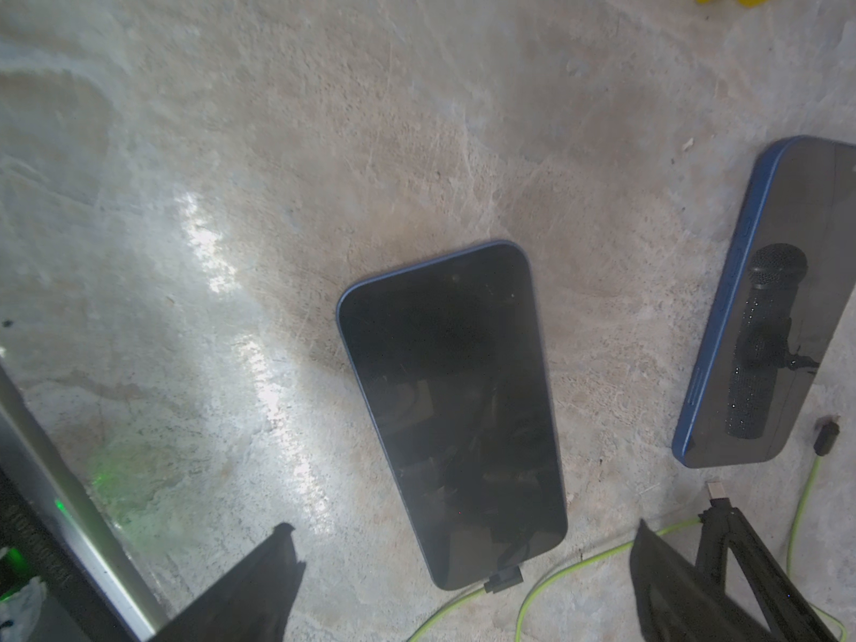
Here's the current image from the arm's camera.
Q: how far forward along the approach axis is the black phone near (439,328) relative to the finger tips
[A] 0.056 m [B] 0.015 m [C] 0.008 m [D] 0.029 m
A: A
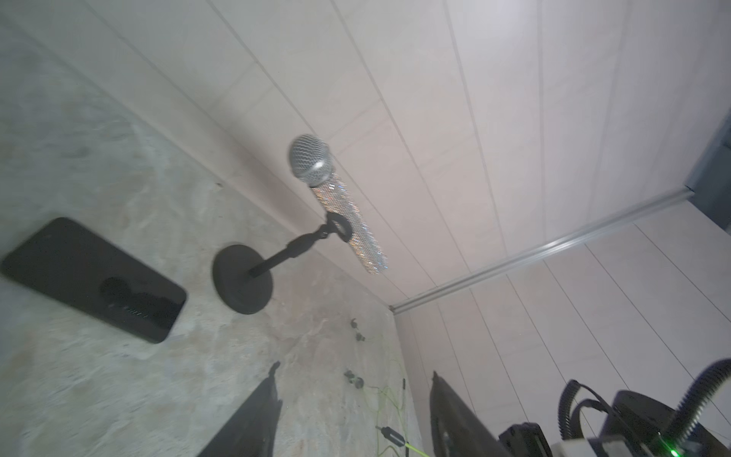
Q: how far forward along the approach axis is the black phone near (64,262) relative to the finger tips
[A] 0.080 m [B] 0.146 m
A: B
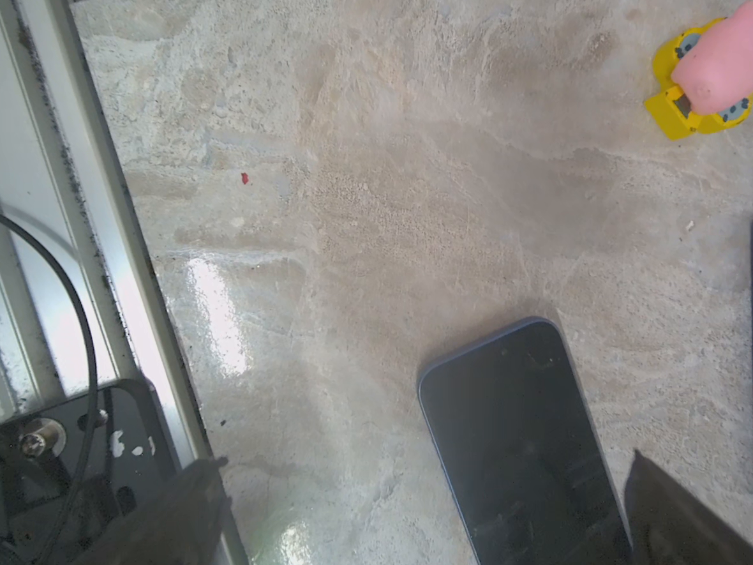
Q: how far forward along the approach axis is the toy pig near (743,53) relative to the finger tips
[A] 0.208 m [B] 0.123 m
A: B
